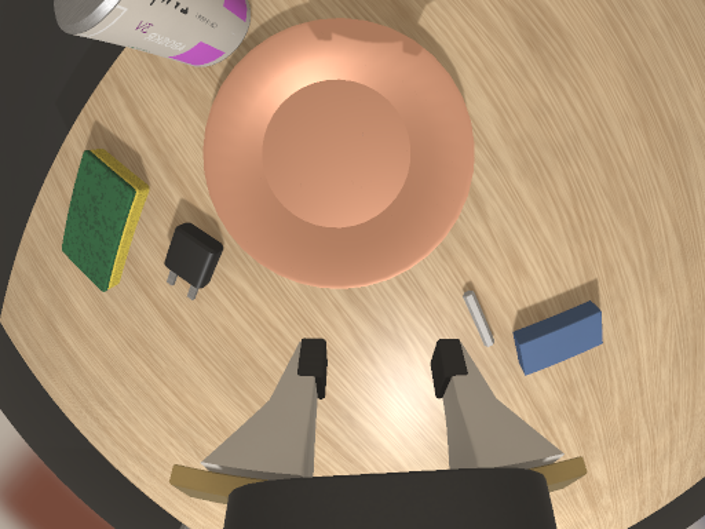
### Estimate the real-world distance between the sponge at (102, 216) and the can at (161, 26). In centimetres, please. Format: JSON
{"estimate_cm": 17}

### Which would the camera see as farther away: the can at (161, 26) or the charger at (192, 256)? Format: JSON
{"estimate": "charger"}

### 40 centimetres — is the plate at (339, 153) closer than that to the camera? Format: JSON
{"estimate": true}

### Please identify which of the point at (559, 407) and the point at (128, 429) is nearest the camera. Format: JSON
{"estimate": "point at (559, 407)"}

### From this vantage point, how far off is the block at (558, 338)? In centimetres, please. Format: JSON
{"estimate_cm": 21}

### What's the additional depth of the point at (141, 316) compared with the sponge at (102, 216)? In centimetres, please. Format: JSON
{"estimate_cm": 6}

### Measure the charger at (192, 256) to the block at (558, 338), straight line. In centimetres, please. Format: JSON
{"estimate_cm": 28}

